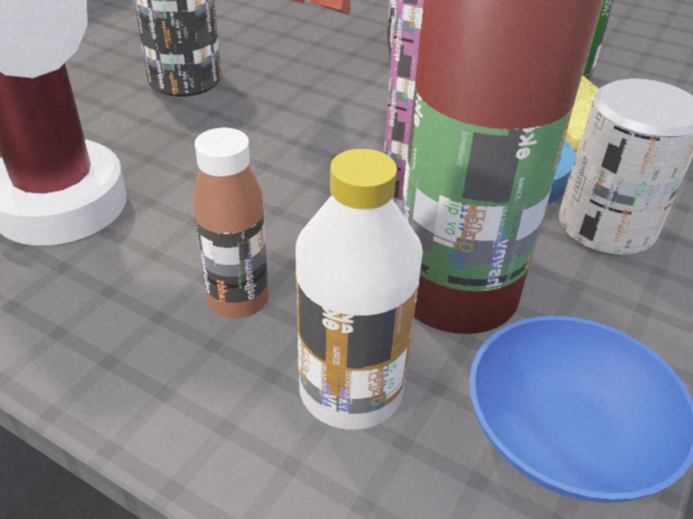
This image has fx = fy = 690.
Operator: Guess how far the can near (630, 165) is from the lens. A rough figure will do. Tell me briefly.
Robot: 47 cm, roughly.
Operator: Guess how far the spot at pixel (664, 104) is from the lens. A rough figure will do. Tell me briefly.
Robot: 47 cm, roughly.
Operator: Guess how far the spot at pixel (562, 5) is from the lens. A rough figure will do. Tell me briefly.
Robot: 32 cm, roughly.
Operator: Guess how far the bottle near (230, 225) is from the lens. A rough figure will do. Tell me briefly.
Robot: 41 cm, roughly.
